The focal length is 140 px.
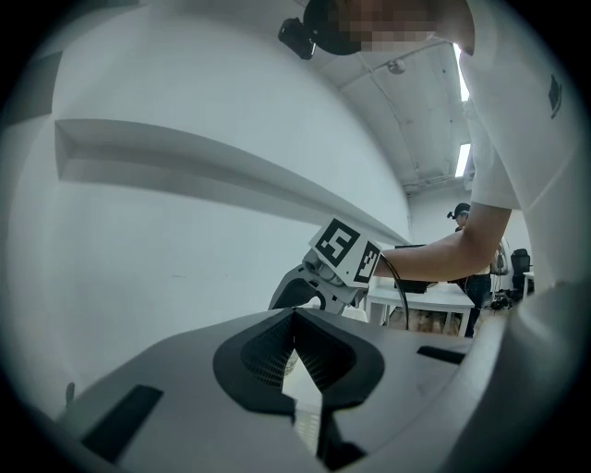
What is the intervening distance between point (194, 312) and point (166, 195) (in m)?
0.435

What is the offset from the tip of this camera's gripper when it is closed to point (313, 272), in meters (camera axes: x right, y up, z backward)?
(0.023, -0.008, -0.112)

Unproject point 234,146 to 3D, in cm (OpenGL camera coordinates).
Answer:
(-19.3, 28.5, -38.1)

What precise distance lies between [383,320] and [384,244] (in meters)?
1.394

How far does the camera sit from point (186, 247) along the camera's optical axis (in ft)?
1.369

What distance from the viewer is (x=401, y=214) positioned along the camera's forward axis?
2.003 m

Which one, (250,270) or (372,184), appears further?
(372,184)

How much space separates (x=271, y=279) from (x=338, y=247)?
49.6 centimetres

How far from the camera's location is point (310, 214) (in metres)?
0.783

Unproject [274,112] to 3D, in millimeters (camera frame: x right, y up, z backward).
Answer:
(-89, 553, -502)

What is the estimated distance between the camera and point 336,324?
77 mm

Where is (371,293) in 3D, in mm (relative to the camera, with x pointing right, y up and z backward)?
(883, -664, -1417)

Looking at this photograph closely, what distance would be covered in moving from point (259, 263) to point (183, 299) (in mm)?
328

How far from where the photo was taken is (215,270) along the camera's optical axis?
1.563 ft

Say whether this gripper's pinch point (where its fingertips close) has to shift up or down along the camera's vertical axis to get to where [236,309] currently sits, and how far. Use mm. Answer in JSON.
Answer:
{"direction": "down", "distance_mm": 252}

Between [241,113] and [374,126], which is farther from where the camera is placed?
[374,126]

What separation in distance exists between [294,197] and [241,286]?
0.500 metres

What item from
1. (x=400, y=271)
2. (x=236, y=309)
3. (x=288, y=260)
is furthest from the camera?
(x=288, y=260)

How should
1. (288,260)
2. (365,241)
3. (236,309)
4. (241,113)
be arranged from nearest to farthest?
(365,241)
(241,113)
(236,309)
(288,260)

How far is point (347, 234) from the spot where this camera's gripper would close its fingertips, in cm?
10.9

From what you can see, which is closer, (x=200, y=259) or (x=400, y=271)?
(x=400, y=271)

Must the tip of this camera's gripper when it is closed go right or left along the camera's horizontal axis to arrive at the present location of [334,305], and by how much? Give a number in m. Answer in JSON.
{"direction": "right", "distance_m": 0.048}

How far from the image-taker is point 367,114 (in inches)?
53.42

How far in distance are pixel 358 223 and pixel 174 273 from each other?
4.146 feet

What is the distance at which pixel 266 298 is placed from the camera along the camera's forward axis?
59.3 cm

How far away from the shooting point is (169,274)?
1.230ft

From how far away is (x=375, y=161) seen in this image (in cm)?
136.3
